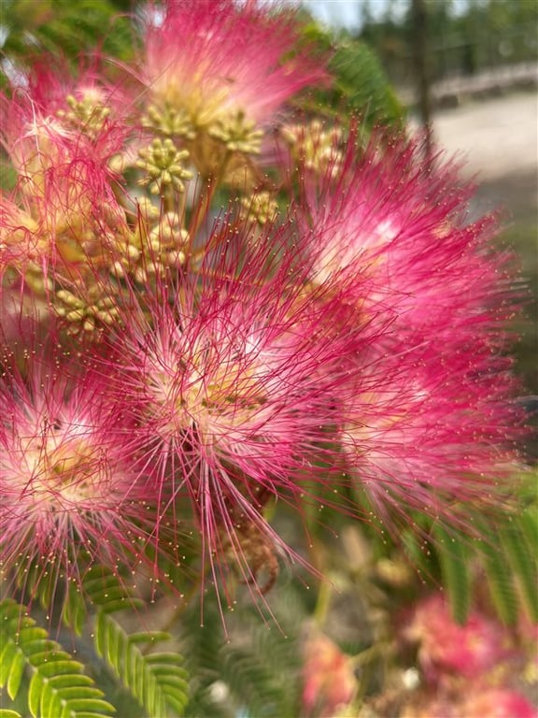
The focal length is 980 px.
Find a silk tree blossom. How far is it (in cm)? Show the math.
Location: (235, 392)
Endpoints: (224, 563), (233, 232)
Apparent size = √((233 − 224)² + (563 − 232)²) = 331 px
Real size ≈ 5.5 cm
Depth = focal length × real size ÷ apparent size = 980 × 5.5 ÷ 331 = 16.3 cm
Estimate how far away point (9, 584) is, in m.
0.176
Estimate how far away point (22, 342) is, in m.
0.169
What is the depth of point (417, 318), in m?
0.179
